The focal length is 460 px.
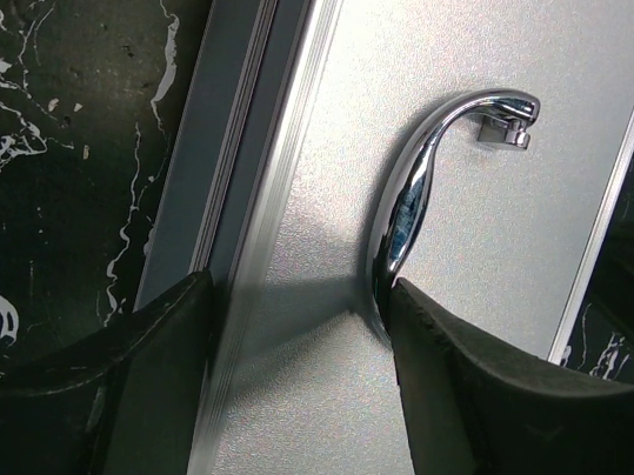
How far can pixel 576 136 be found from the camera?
0.174 metres

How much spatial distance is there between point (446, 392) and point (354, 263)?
2.51 inches

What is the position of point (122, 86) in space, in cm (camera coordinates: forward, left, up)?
(24.6, 10.6, 8.3)

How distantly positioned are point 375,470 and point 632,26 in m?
0.191

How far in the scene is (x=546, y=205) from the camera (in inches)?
6.93

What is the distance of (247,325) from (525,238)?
4.35 inches

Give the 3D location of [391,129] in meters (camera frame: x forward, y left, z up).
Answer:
(0.137, -0.022, 0.032)

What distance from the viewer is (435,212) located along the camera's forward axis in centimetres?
15.3

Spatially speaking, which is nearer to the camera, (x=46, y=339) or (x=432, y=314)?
(x=432, y=314)

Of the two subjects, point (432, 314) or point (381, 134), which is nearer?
point (432, 314)

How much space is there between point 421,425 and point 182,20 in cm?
24.2

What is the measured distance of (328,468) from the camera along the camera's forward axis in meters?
0.158

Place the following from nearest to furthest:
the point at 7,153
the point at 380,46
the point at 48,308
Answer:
the point at 380,46
the point at 7,153
the point at 48,308

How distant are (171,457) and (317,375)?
5.8 cm

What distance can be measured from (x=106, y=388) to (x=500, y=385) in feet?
0.184

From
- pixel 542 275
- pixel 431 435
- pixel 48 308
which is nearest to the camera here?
pixel 431 435

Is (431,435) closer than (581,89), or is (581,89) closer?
(431,435)

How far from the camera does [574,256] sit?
192 mm

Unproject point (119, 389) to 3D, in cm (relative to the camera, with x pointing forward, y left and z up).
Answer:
(7.1, 3.1, -2.4)

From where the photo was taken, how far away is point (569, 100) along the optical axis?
168 mm

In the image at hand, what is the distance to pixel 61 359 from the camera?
0.078 metres

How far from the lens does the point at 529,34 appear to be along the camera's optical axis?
0.152 metres

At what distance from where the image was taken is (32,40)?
223 mm
